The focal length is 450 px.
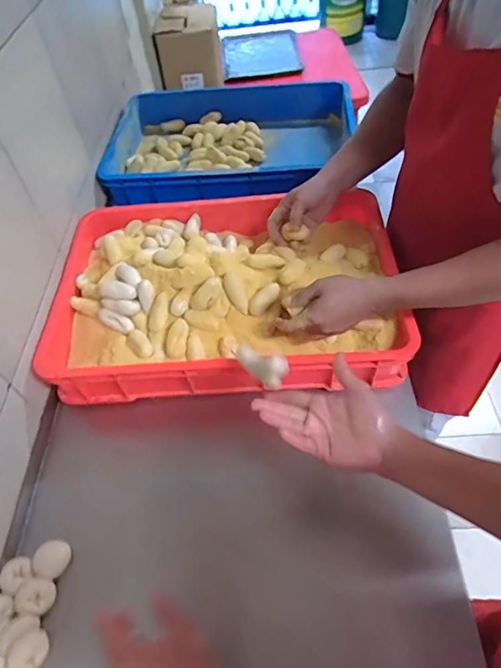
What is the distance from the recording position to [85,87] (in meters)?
1.012

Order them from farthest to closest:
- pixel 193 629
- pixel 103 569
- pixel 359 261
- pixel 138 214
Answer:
pixel 138 214 > pixel 359 261 > pixel 103 569 > pixel 193 629

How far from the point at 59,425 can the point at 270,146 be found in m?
0.941

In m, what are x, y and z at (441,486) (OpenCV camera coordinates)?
(0.197, 0.158, 0.461)

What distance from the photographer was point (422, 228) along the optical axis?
0.738 metres

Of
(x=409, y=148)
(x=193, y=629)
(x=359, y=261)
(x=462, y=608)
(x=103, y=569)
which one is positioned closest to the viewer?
(x=193, y=629)

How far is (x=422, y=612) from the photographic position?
0.553 meters

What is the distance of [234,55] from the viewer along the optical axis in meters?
2.113

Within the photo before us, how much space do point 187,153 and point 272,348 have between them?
0.736 metres

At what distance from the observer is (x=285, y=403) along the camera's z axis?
552mm

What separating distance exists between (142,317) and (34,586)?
1.372 feet

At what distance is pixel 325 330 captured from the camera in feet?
2.231

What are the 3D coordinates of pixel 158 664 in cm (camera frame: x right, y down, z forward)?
(-8.5, 30.5, 41.1)

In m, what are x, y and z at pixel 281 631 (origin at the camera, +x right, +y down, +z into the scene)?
(0.039, 0.376, 0.563)

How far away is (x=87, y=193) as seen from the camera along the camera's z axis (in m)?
1.012

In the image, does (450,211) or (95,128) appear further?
(95,128)

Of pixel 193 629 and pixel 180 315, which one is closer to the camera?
pixel 193 629

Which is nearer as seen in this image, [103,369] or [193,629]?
[193,629]

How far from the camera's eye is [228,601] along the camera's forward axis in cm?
58.4

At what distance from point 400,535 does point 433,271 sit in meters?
0.422

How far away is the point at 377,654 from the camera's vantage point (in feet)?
1.760

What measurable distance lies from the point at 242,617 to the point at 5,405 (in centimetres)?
43.8

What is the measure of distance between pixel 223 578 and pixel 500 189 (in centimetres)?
63.1
